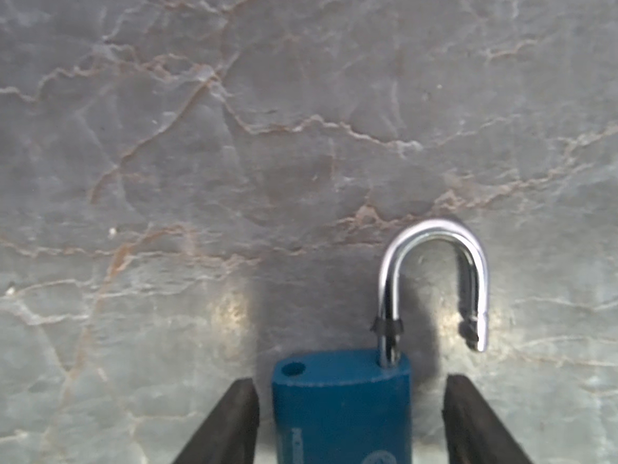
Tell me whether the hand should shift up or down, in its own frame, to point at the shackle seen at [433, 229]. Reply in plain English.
Move up.
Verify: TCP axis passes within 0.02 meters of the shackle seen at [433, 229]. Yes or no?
No
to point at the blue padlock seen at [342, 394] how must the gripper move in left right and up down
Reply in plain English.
Go 0.000 meters right and 0.006 meters up.
